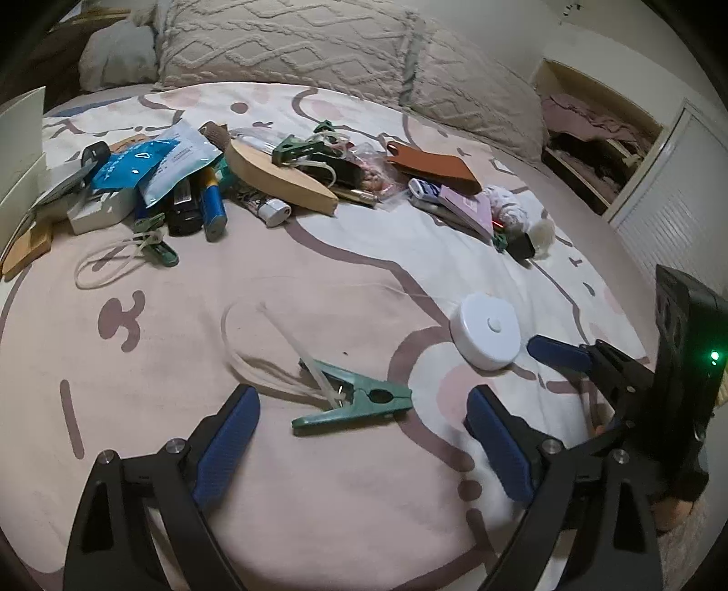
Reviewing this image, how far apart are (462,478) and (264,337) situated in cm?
11.4

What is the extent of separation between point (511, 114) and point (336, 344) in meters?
1.095

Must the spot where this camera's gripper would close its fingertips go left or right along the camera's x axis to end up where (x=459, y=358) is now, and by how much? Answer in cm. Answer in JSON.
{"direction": "right", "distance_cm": 5.7}

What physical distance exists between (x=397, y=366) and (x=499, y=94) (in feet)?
3.456

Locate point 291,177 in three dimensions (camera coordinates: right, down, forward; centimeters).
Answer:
(-4.7, -9.2, 17.2)

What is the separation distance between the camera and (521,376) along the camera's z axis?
0.517 feet

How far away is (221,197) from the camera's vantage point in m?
0.163

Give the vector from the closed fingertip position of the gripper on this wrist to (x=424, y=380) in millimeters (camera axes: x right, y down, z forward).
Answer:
(32, 0, 5)

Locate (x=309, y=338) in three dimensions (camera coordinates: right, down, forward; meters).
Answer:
(-0.024, 0.013, 0.131)

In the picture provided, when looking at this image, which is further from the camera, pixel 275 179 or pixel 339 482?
pixel 275 179

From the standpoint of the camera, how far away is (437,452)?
112 millimetres

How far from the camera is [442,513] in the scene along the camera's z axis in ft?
0.305

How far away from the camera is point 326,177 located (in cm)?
19.4

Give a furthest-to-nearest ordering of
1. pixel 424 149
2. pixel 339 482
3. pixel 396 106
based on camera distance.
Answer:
pixel 396 106
pixel 424 149
pixel 339 482

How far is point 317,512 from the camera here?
0.272 feet

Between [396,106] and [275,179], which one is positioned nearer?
[275,179]

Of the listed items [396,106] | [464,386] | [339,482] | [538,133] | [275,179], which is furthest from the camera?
[538,133]

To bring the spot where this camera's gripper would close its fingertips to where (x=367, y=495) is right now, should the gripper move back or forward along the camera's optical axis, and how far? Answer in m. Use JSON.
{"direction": "back", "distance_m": 0.038}

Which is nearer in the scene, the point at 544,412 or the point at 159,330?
the point at 159,330

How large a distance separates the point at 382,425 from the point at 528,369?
0.116m

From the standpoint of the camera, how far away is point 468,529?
89mm

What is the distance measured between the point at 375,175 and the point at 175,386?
0.720ft

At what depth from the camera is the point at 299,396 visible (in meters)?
0.112

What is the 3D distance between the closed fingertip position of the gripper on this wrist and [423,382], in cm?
3.2

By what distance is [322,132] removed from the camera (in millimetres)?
286

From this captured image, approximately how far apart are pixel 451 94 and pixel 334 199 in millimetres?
784

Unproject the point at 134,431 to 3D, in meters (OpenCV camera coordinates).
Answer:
(-0.089, 0.047, 0.075)
